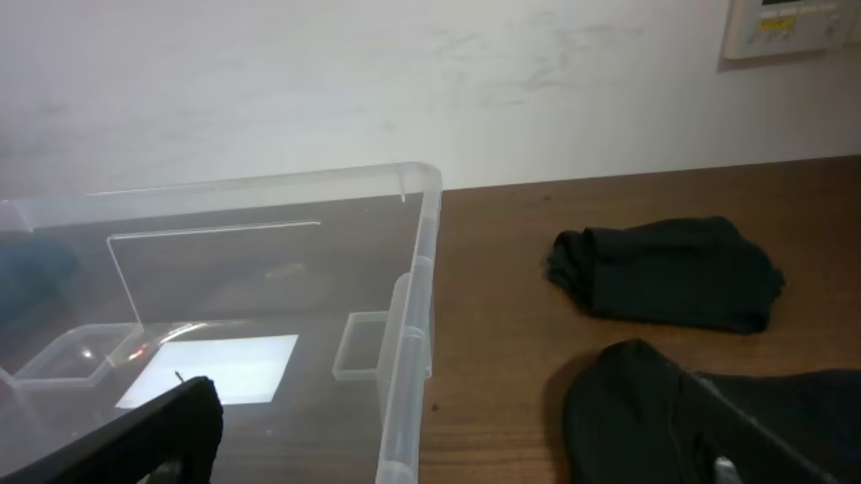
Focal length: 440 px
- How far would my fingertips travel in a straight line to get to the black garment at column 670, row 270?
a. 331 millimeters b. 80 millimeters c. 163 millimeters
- a
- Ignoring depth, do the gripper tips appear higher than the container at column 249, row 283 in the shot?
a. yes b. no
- b
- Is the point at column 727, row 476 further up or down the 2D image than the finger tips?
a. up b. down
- b
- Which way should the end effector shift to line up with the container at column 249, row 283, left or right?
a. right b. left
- b
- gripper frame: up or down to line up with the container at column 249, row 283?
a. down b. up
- a
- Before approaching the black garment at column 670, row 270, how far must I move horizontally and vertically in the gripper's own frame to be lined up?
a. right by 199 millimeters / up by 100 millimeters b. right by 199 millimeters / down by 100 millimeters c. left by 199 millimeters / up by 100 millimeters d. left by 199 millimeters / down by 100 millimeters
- b
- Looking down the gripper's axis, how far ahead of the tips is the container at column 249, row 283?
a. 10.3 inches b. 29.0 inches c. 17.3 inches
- a
